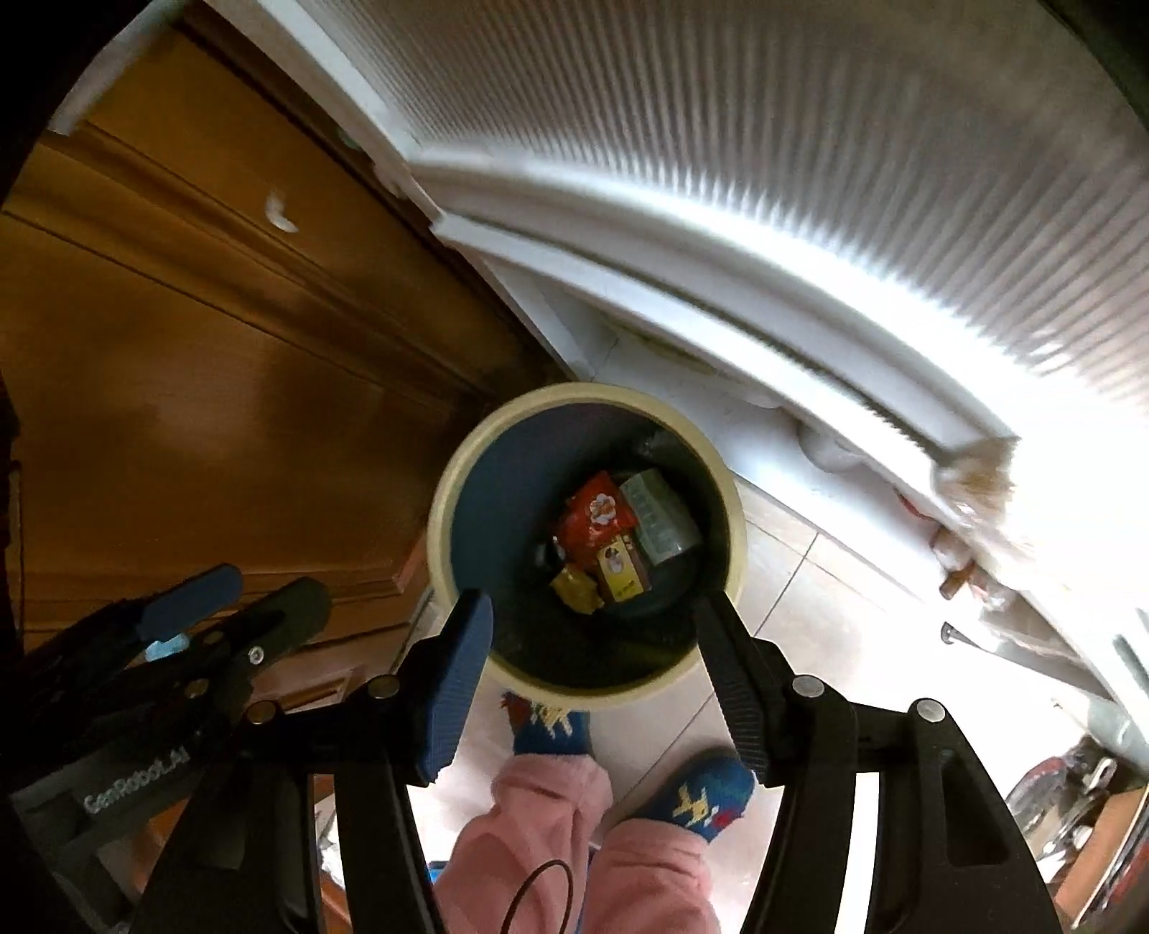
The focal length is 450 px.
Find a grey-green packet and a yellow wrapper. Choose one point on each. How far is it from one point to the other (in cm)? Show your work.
Grey-green packet: at (659, 516), depth ≈ 47.6 cm
Yellow wrapper: at (577, 588), depth ≈ 51.4 cm
Offset across the image ≈ 12.5 cm
Depth offset = 51.4 - 47.6 = 3.8 cm
Total distance = √(offset across the image² + depth offset²) = √(12.5² + 3.8²) = 13.1 cm
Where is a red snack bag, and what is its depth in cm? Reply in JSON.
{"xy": [598, 516], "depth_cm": 51.2}
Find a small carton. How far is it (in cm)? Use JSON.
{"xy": [622, 565], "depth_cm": 50.0}
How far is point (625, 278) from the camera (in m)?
0.138
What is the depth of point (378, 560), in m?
0.445
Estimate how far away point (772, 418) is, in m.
0.393
